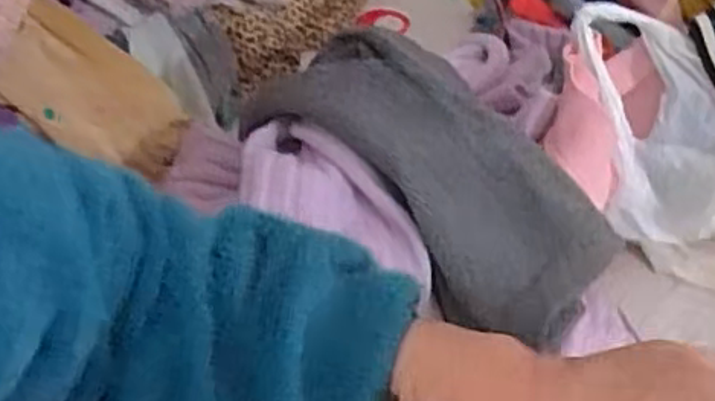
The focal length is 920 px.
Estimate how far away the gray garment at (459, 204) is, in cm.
61.5
